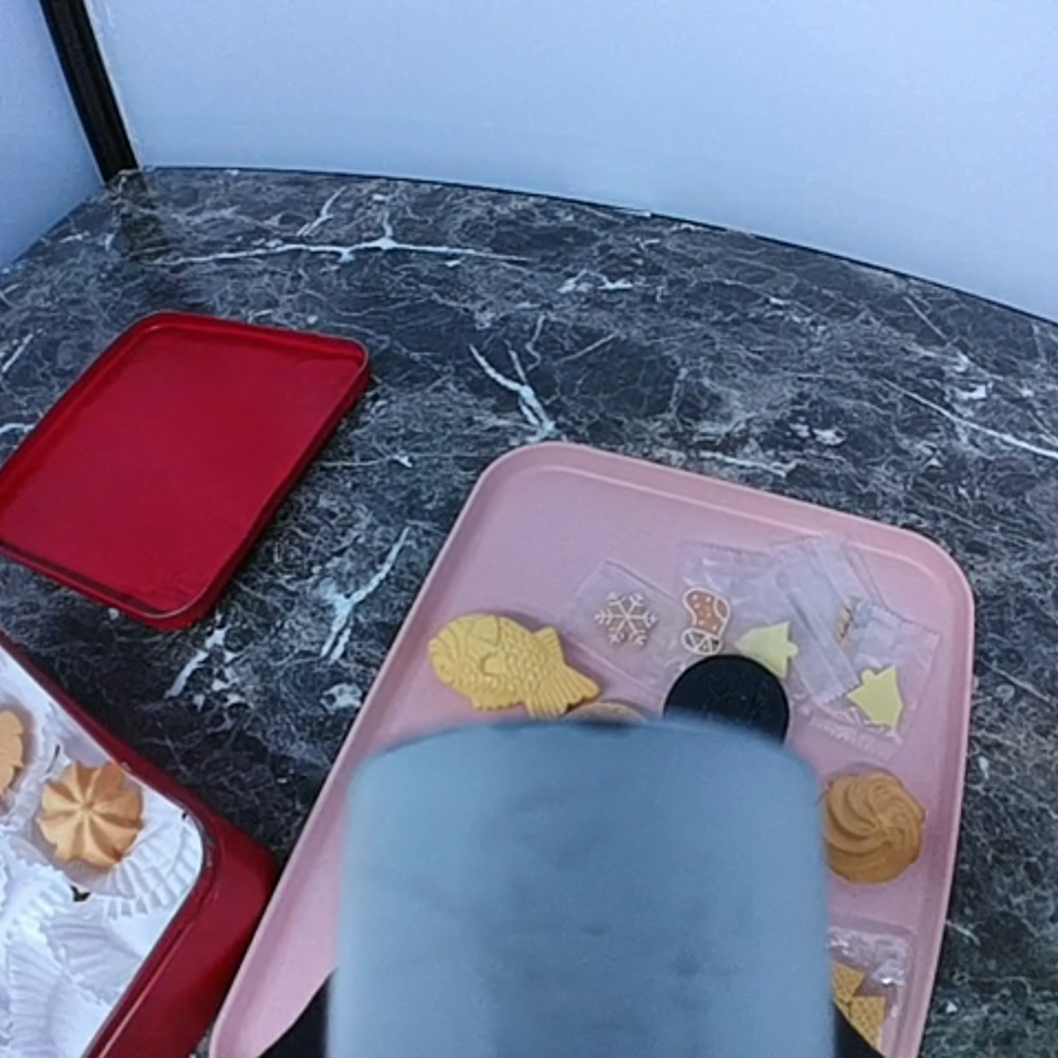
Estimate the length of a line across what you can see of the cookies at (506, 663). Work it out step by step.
Physical size ≈ 5.4 cm
Edges: (427, 657), (574, 669)
Size in pixels = sqrt((574 - 427)^2 + (669 - 657)^2) = 147 px
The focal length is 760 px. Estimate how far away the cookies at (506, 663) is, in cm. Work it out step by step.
Depth = focal length * physical size / size in pixels = 760 * 5.4 / 147 = 27.9 cm
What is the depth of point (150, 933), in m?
0.210
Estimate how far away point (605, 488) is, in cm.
33.5
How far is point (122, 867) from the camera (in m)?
0.226
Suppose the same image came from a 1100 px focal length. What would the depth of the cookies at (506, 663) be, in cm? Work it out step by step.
Depth = focal length * physical size / size in pixels = 1100 * 5.4 / 147 = 40.4 cm
